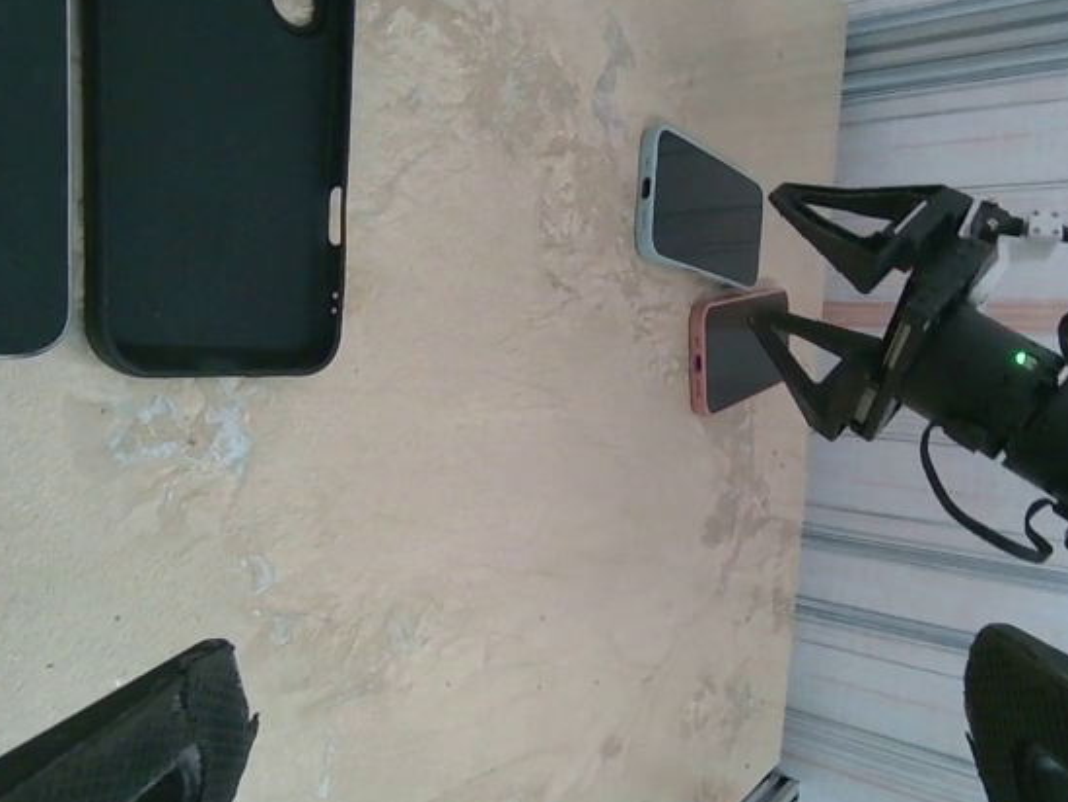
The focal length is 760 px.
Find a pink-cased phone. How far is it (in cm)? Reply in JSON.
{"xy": [740, 351], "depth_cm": 52.4}
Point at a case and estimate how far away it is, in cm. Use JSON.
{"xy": [220, 148], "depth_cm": 21.7}
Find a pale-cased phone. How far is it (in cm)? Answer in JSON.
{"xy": [701, 199], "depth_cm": 45.6}
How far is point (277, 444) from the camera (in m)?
0.245
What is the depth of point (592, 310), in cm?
38.9
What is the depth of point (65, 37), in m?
0.180
